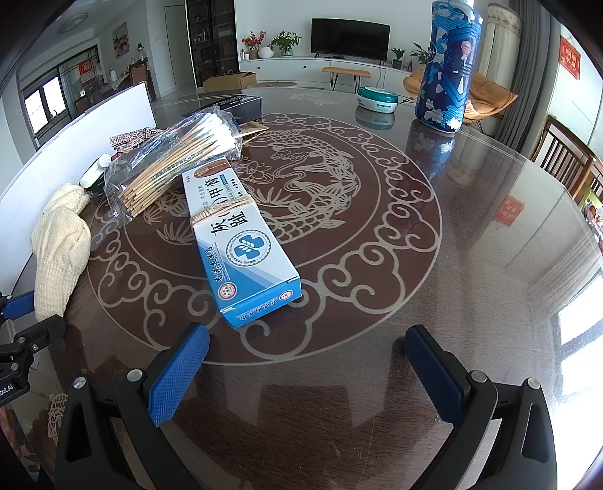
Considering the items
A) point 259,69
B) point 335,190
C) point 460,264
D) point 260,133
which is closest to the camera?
point 460,264

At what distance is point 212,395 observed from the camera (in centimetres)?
9.4

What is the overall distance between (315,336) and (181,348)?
6.6cm

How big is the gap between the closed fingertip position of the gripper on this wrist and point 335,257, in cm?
4.4

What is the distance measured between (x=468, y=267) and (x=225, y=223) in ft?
0.555

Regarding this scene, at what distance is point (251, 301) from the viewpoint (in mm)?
100

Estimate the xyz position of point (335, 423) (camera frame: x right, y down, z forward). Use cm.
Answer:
(1.4, 7.7, 8.8)

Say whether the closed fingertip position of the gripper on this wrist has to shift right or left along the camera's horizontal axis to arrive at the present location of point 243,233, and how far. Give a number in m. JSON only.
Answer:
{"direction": "left", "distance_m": 0.035}

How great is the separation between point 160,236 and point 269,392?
0.455ft

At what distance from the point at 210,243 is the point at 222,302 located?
0.125 ft

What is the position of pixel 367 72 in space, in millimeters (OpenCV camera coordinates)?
(637, -1920, 1751)

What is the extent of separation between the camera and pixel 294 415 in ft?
0.299

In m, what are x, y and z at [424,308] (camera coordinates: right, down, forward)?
(0.071, 0.030, 0.123)

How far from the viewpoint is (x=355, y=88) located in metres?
1.982

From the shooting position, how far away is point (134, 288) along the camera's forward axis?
0.128 meters

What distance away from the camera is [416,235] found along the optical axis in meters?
0.157

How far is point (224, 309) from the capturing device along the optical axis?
97 mm

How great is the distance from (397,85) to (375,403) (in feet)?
9.222

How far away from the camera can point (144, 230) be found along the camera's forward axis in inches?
6.27

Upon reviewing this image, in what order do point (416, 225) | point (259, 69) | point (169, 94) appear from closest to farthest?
point (416, 225), point (259, 69), point (169, 94)

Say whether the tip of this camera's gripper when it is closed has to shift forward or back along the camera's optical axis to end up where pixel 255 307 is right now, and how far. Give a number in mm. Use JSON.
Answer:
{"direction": "back", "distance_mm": 23}

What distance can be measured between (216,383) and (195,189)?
130mm

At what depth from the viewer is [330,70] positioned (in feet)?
5.841

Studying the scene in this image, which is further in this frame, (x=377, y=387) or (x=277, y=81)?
(x=277, y=81)

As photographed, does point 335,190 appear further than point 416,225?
Yes

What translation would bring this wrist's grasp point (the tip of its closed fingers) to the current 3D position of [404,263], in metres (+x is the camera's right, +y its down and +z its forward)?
(0.064, -0.033, 0.012)

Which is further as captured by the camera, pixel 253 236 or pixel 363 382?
pixel 253 236
